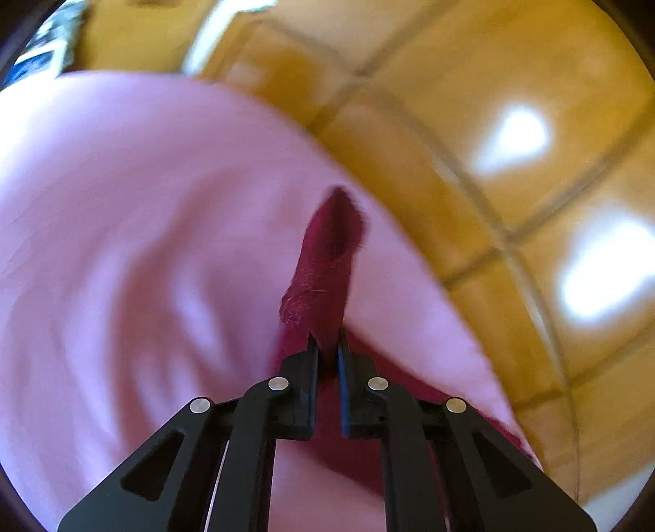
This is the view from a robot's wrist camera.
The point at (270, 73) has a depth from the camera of 45.3cm.
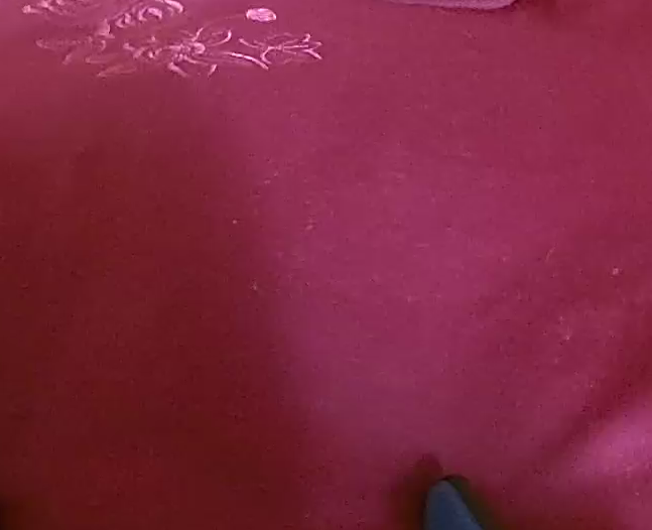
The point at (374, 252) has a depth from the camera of 14.5cm.
